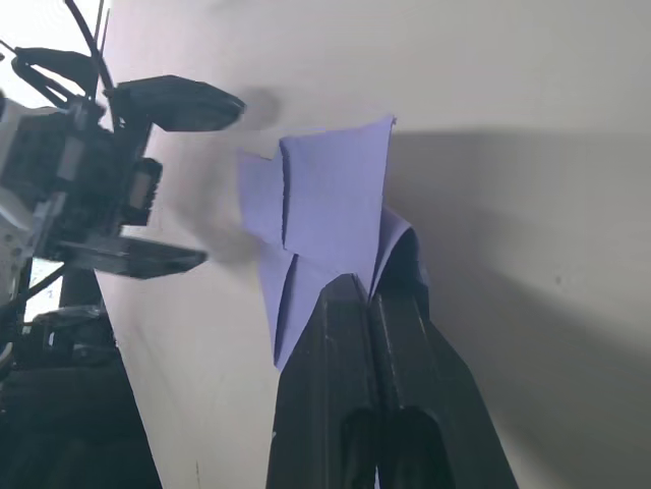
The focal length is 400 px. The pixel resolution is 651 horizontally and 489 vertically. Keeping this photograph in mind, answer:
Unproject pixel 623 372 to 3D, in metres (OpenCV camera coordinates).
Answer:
(0.058, 0.025, 0.076)

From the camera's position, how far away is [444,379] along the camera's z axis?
0.063 metres

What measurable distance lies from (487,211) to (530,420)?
4.9cm

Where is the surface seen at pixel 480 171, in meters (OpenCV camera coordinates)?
(0.041, -0.018, 0.105)

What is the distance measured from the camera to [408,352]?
0.216 ft

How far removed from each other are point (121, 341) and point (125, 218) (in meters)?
0.212

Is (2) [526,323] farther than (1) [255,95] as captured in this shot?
No

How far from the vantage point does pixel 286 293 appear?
14.7 cm

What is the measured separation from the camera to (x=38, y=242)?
0.184 meters

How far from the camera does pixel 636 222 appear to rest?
78 millimetres

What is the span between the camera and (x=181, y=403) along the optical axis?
0.242 meters

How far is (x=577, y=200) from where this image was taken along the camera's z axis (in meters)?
0.086

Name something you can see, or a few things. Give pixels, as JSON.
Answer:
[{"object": "paper", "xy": [331, 204]}]

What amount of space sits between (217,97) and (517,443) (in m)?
0.191

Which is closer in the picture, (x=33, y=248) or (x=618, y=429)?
(x=618, y=429)

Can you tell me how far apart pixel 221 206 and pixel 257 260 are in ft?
0.219

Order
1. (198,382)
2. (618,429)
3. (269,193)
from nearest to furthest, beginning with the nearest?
(618,429) < (269,193) < (198,382)

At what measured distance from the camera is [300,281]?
0.459ft
